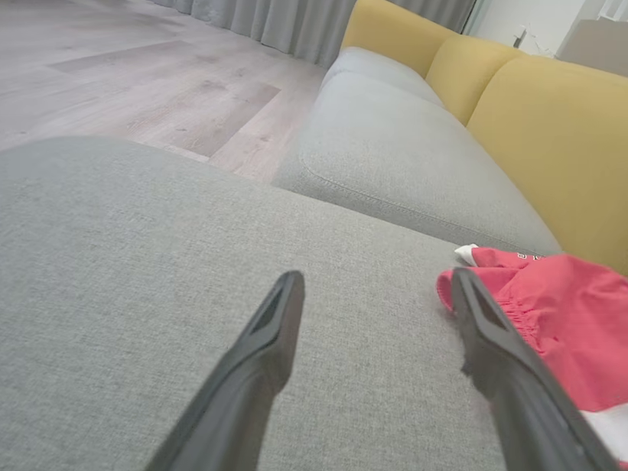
What is the depth value of the spot at pixel column 271, row 80? Use inches. Roughly is fine. Answer in a sentence.
Answer: In camera coordinates, the spot at pixel column 271, row 80 has a depth of 96 in.
How far away does the spot at pixel column 358, row 73 sit from the point where this was shot? Use inches. Roughly is fine. Answer in a sentence.
Answer: The range from the camera to the spot at pixel column 358, row 73 is 57 in.
In terms of depth, which comes first from the camera: the spot at pixel column 505, row 207 or the spot at pixel column 47, row 320? Answer in a sentence.
Answer: Measured from the camera, the closer of the spot at pixel column 505, row 207 and the spot at pixel column 47, row 320 is the spot at pixel column 47, row 320.
